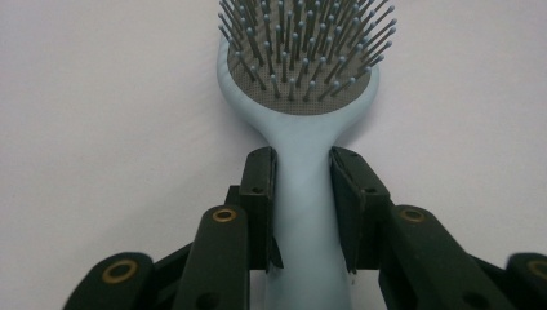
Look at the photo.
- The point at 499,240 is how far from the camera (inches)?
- about 4.1 inches
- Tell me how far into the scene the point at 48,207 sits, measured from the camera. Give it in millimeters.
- about 118 millimeters
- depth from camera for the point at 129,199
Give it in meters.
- about 0.118 meters
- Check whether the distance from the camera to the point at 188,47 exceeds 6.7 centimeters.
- yes
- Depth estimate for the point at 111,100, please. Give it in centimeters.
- about 14.0 centimeters
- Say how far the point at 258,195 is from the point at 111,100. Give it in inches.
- about 4.3 inches
